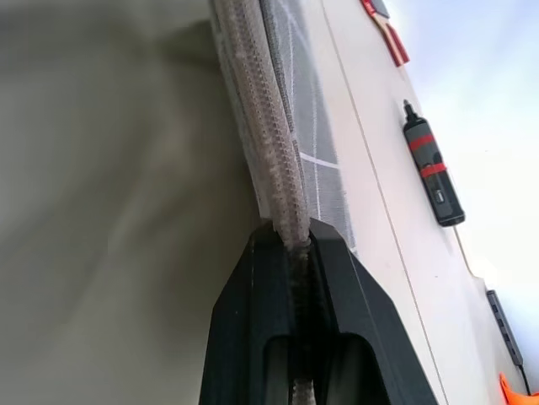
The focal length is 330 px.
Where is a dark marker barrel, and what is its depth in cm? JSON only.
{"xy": [422, 143], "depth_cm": 43.9}
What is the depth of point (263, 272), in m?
0.065
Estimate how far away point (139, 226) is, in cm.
10.1
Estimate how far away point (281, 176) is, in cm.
7.2
